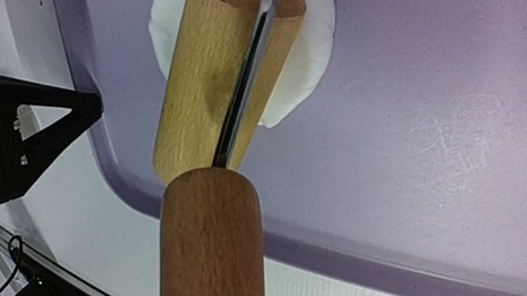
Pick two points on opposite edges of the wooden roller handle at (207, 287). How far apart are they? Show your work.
Real size ≈ 2.4 cm
Opposite edges: (160, 289), (264, 285)
Size in the image = sqrt((264 - 160)^2 + (289 - 285)^2) = 104 px
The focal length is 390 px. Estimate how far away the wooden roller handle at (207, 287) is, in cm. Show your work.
Distance = focal length * real size / size in the image = 390 * 2.4 / 104 = 9.0 cm
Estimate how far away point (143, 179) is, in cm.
25.9
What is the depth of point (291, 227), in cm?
20.6
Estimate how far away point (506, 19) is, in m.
0.105
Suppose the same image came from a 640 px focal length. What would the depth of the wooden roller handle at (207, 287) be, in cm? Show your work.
Distance = focal length * real size / size in the image = 640 * 2.4 / 104 = 14.8 cm
